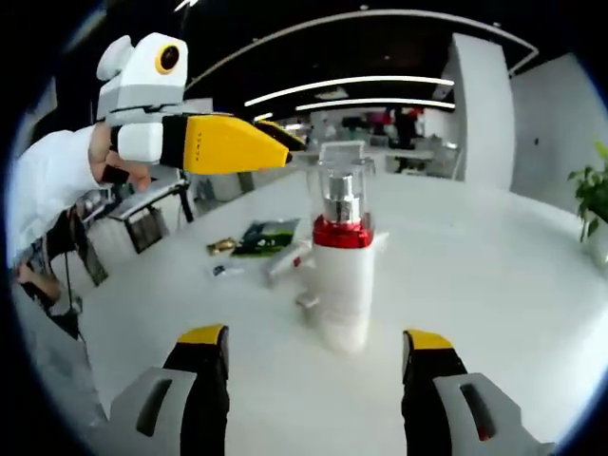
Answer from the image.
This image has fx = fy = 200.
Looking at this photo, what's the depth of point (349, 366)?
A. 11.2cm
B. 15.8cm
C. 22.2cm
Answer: B.
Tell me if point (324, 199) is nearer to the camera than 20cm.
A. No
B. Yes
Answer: B.
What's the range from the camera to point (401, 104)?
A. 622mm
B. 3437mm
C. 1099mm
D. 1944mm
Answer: B.
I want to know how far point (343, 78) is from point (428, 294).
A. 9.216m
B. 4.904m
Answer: B.
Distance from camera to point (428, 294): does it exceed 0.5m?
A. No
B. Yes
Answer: A.
